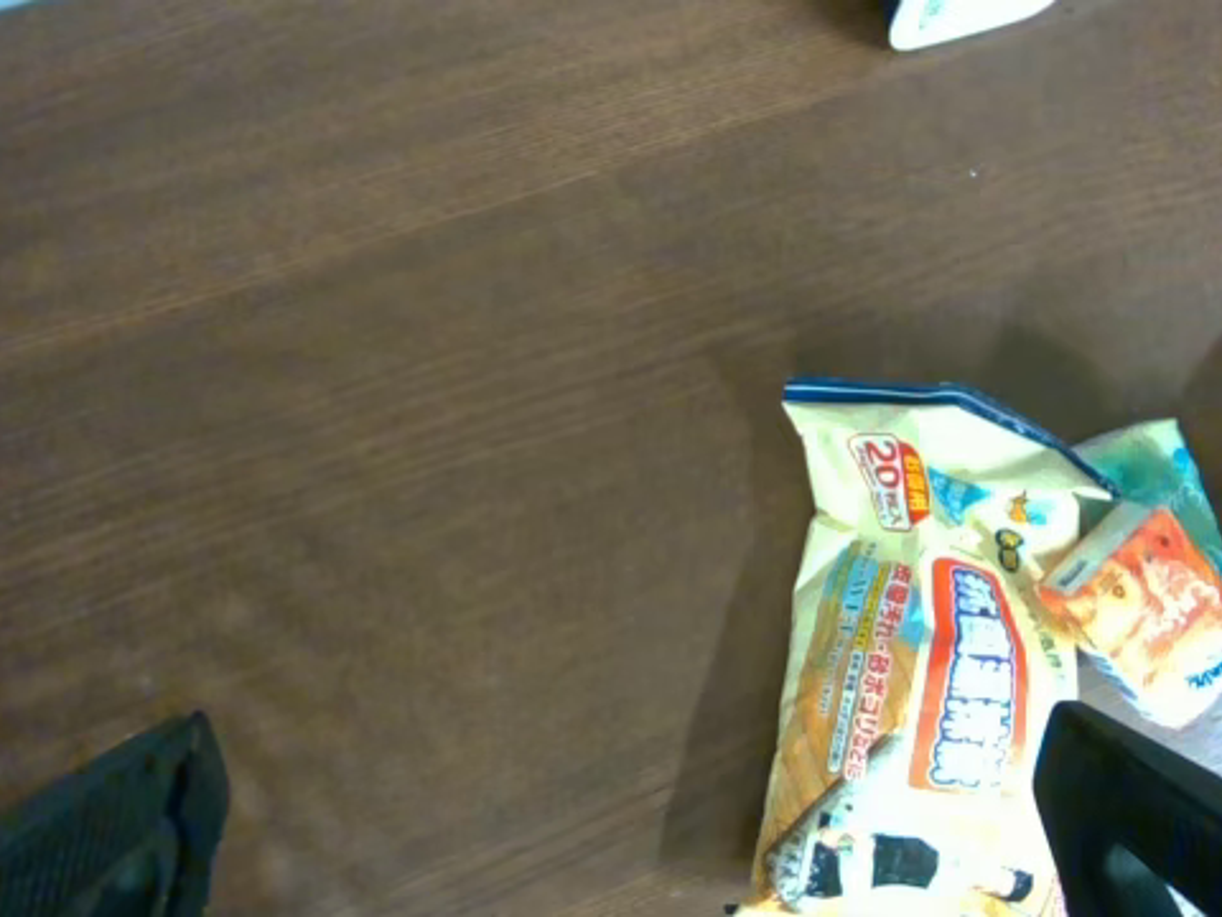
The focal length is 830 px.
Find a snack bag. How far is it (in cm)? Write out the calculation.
Pixel: (930, 671)
Edges: (792, 645), (1073, 666)
Span in the image = √((1073 − 792)² + (666 − 645)²) = 282 px
Real span ≈ 10.8 cm
Depth = focal length × real span / span in the image = 830 × 10.8 / 282 = 31.8 cm
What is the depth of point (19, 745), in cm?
32.3
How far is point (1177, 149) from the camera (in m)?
0.384
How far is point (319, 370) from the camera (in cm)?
34.6
